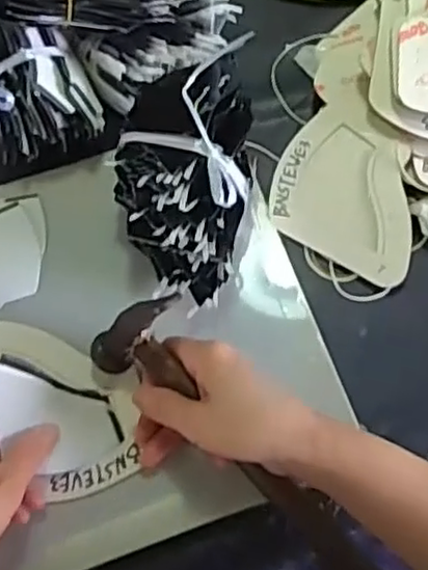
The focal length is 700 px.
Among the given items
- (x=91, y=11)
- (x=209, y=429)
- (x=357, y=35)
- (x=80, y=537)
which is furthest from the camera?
(x=357, y=35)

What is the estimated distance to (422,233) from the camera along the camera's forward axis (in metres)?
0.53

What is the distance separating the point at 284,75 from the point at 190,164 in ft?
0.59

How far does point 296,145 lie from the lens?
0.55 metres

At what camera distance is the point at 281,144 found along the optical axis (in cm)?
56.0

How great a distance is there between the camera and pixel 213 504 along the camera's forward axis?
0.45 meters

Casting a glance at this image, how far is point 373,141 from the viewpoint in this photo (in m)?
0.53

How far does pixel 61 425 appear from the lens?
0.47 metres

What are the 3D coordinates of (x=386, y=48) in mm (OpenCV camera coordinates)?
(133, -182, 524)

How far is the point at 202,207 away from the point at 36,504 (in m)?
0.21

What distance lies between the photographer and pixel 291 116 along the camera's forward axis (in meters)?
0.57

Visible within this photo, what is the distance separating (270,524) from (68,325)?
195mm

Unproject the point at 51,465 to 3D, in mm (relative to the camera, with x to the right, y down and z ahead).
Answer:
(-104, 115, 461)

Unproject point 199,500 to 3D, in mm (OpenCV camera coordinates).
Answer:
(-9, 137, 454)

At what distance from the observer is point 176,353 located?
1.472 feet

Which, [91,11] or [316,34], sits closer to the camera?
[91,11]

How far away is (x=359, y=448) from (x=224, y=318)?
146 millimetres

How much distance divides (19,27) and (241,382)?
1.028 ft

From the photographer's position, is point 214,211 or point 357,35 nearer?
point 214,211

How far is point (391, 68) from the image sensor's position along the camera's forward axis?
1.692 feet

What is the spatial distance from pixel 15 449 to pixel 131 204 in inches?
6.78

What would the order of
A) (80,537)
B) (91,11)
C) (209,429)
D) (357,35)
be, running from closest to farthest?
1. (209,429)
2. (80,537)
3. (91,11)
4. (357,35)

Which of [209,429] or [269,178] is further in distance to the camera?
[269,178]
